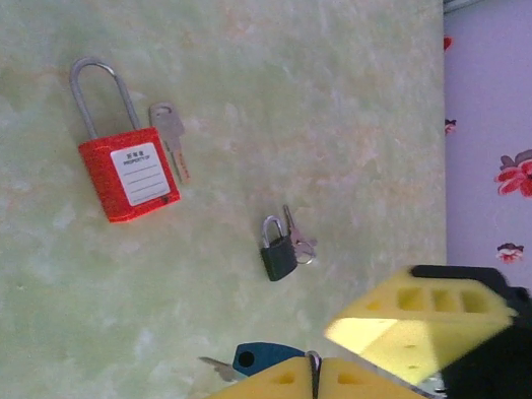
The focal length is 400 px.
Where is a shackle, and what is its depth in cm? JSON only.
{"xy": [89, 61], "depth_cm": 21.4}
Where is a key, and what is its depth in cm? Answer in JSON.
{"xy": [163, 115], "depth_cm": 25.6}
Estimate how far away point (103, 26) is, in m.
0.226
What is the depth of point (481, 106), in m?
0.748
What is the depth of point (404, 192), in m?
0.569
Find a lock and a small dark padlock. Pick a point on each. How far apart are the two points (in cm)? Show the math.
Lock: at (127, 165), depth ≈ 21.4 cm
Small dark padlock: at (278, 254), depth ≈ 32.6 cm
Difference across the image ≈ 9.0 cm
Depth difference = 32.6 - 21.4 = 11.2 cm
Total distance = sqrt(difference across the image^2 + depth difference^2) = sqrt(9.0^2 + 11.2^2) = 14.4 cm
